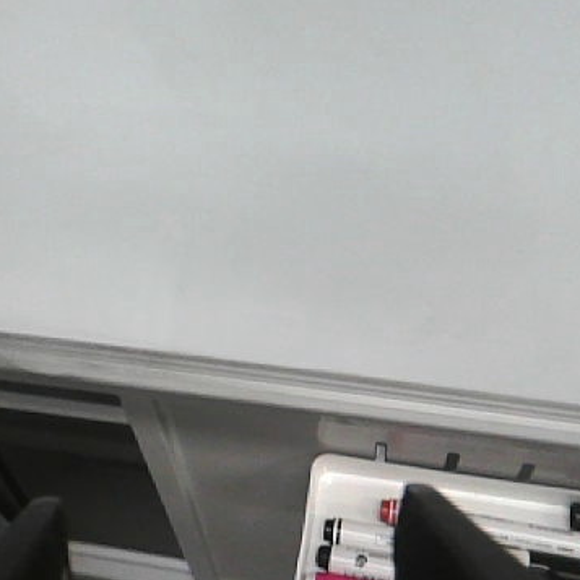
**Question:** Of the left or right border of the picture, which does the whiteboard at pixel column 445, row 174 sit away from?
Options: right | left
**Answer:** left

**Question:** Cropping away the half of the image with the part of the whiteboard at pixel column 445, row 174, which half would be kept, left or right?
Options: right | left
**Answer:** left

